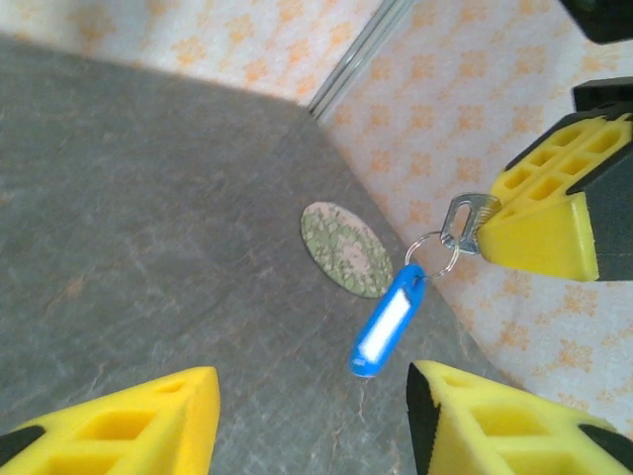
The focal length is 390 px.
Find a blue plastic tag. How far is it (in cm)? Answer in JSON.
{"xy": [388, 322], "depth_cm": 14.4}
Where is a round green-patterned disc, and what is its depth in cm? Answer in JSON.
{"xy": [346, 248], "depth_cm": 60.4}
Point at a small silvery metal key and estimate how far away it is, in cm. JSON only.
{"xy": [467, 220], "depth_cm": 16.2}
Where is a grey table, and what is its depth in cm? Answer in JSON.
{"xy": [148, 218], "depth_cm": 41.5}
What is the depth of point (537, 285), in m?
0.663
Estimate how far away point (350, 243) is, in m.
0.618
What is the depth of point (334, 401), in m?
0.413
